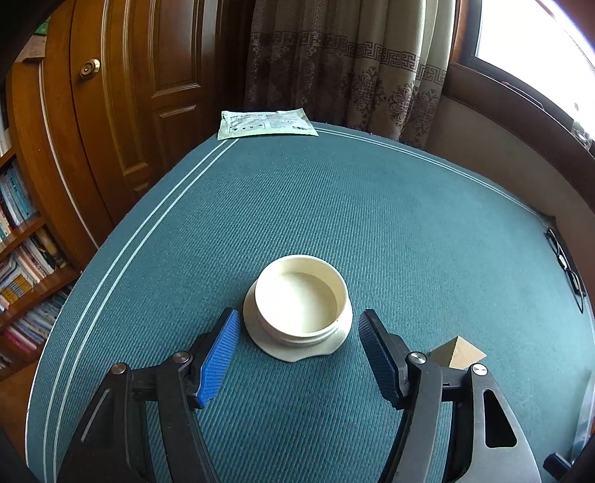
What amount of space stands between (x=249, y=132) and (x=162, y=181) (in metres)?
0.141

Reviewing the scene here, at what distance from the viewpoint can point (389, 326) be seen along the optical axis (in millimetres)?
132

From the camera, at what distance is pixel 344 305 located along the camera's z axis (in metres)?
0.113

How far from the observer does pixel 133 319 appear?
0.376 ft

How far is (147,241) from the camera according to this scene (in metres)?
0.155

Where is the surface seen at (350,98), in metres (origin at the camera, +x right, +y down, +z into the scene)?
(0.143, -0.413, 0.504)

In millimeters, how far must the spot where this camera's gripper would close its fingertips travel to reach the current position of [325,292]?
20

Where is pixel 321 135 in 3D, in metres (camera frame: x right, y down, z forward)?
(0.035, -0.170, 0.304)

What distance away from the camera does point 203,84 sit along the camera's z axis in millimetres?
604

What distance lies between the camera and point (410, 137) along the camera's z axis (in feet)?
1.698

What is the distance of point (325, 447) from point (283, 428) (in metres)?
0.024

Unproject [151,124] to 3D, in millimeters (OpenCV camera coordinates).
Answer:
(-512, -448, 587)

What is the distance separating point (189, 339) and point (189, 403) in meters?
0.063

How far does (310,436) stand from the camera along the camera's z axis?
8.8cm

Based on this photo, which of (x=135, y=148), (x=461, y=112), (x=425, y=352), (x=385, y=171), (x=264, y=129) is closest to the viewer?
(x=425, y=352)

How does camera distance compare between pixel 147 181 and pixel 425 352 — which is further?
pixel 147 181

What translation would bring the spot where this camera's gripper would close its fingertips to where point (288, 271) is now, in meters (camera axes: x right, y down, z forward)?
(-0.005, -0.024, 0.000)

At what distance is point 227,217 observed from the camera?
0.589 ft

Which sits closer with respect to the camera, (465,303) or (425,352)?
(425,352)

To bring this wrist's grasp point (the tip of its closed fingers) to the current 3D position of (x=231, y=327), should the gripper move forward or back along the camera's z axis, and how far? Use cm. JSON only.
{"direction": "back", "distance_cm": 2.6}

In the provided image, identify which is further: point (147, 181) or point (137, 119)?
point (147, 181)

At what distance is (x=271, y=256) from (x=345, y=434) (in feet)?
0.404

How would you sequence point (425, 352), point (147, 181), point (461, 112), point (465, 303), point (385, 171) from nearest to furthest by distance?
point (425, 352) → point (465, 303) → point (385, 171) → point (461, 112) → point (147, 181)

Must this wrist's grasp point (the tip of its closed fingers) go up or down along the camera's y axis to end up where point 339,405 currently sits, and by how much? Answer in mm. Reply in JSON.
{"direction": "down", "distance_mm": 46}

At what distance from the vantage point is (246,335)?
121 mm

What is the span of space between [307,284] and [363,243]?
69 millimetres

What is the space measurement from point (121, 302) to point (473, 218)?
0.363 metres
